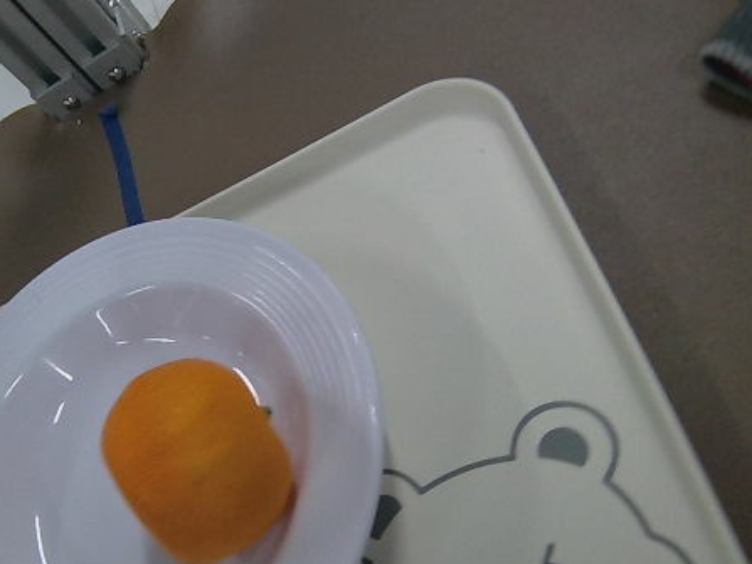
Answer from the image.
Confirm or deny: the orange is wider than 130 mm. no
